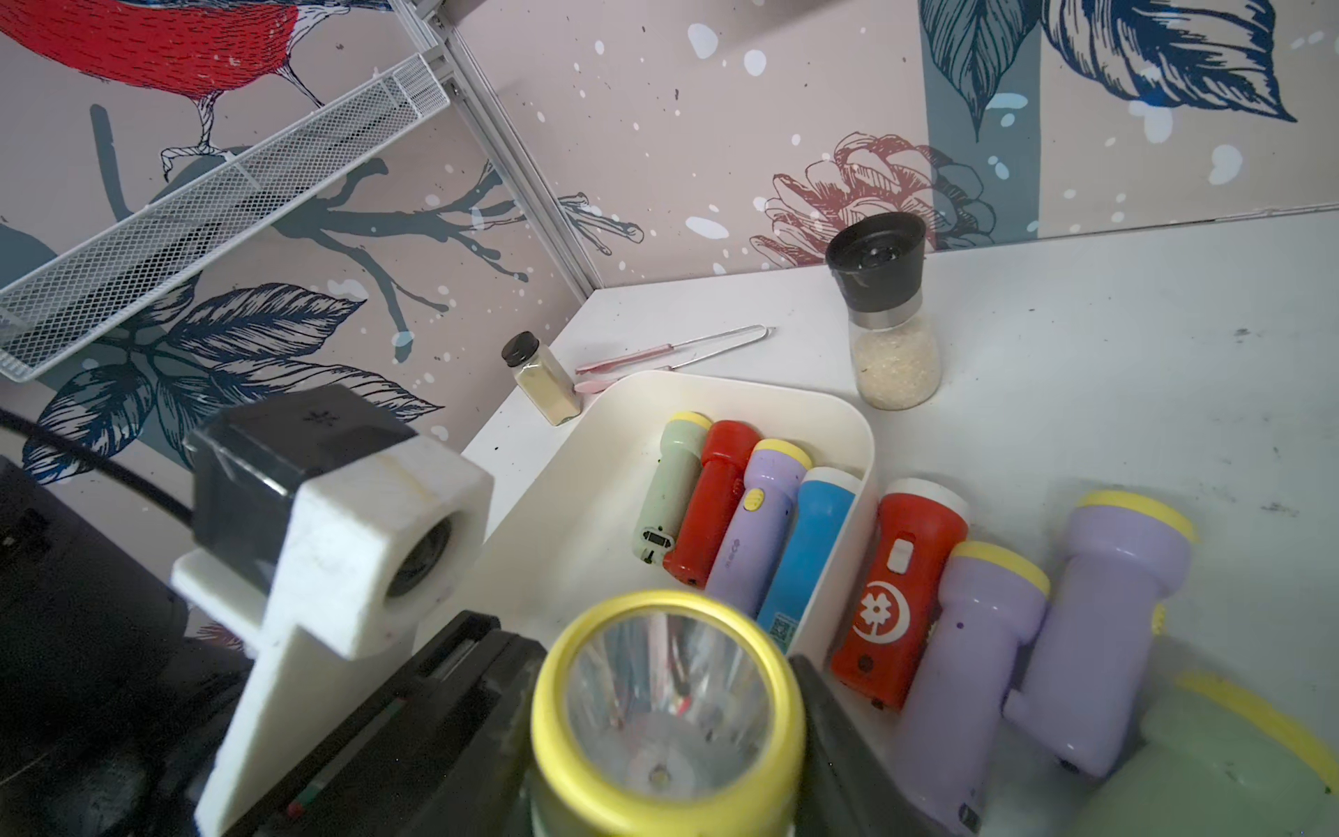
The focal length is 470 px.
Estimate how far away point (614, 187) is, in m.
0.68
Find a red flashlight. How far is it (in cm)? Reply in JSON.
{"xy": [923, 513], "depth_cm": 27.0}
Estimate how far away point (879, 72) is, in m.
0.44
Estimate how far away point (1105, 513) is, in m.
0.23
